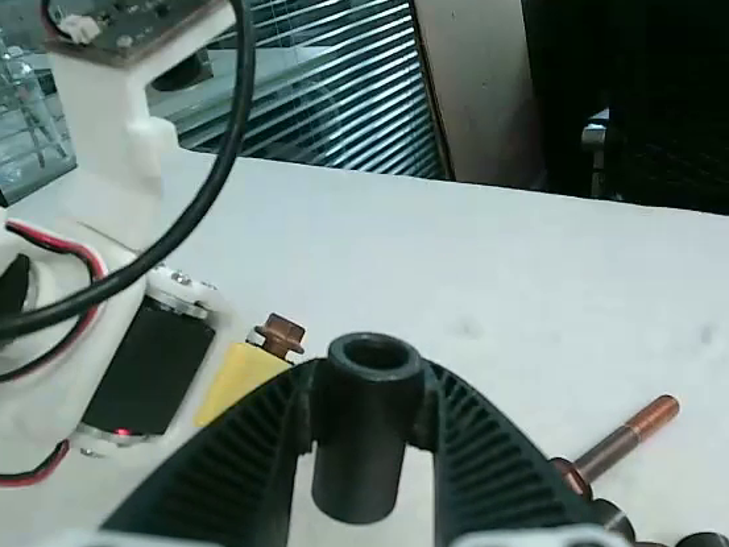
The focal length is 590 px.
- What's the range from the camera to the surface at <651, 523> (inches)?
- 8.3 in
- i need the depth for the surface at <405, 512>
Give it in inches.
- 9.2 in
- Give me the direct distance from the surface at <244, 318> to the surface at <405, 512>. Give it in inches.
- 6.9 in
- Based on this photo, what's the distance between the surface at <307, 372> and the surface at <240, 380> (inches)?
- 3.0 in
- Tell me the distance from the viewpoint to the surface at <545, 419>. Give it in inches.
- 10.3 in
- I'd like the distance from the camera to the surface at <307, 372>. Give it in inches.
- 4.8 in
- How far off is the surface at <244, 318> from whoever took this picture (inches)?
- 14.5 in
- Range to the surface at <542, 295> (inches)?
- 13.2 in
